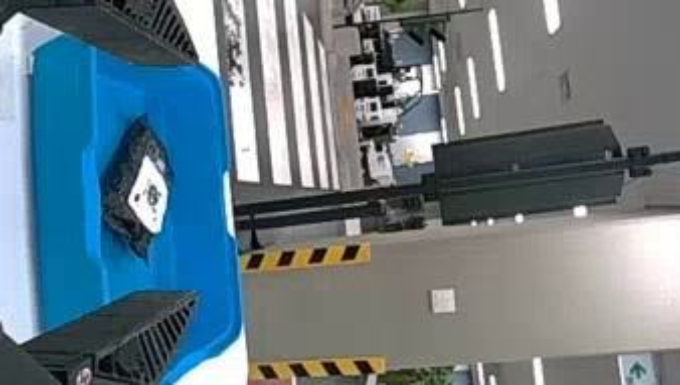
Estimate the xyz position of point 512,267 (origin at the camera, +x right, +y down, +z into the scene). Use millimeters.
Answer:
(943, 407, 2376)

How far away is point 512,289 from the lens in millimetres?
2374

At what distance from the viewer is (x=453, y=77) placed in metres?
7.525

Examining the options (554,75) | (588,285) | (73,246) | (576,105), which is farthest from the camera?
(554,75)

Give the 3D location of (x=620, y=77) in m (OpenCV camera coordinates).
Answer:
(2.144, -0.877, 3.216)

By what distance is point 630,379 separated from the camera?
3.134m

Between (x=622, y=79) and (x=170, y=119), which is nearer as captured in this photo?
(x=170, y=119)

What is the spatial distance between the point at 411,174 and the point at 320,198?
20.359 ft

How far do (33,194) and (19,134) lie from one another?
0.160 ft

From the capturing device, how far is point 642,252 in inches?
89.20

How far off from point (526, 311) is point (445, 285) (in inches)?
17.66

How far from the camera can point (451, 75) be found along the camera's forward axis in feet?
24.603

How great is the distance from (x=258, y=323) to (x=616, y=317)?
196.7 cm

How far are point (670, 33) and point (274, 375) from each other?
3179 mm

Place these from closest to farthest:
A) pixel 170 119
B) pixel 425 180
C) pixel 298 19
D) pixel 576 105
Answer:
1. pixel 170 119
2. pixel 425 180
3. pixel 576 105
4. pixel 298 19

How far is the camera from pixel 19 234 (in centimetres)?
34.0

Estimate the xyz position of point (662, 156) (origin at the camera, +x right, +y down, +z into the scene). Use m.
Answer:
(1.193, -0.134, 1.560)

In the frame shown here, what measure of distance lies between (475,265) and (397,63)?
593.6 centimetres

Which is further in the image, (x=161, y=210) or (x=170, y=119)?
(x=170, y=119)

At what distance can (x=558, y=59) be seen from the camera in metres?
4.379

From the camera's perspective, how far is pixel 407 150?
7821mm

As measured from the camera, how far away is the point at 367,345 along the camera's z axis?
2492 mm

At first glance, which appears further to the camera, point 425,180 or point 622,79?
point 622,79
